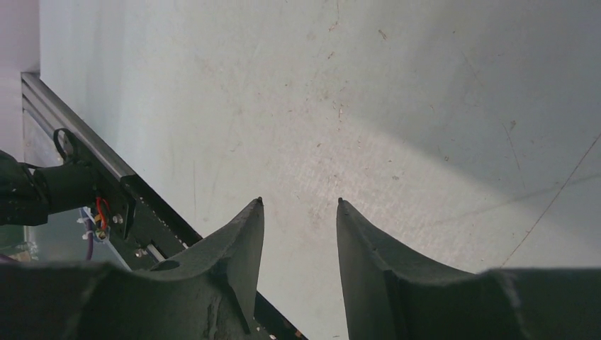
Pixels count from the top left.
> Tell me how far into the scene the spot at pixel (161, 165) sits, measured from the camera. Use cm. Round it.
35 centimeters
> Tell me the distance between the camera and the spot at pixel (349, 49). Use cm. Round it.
20 centimeters
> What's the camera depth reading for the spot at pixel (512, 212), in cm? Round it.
16 centimeters
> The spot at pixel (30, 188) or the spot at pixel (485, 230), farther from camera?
the spot at pixel (30, 188)
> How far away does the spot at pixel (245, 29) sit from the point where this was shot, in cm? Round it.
25 centimeters
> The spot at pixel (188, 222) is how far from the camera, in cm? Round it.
34 centimeters
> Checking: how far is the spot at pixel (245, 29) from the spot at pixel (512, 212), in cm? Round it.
23 centimeters
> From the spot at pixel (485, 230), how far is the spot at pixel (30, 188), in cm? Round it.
47 centimeters
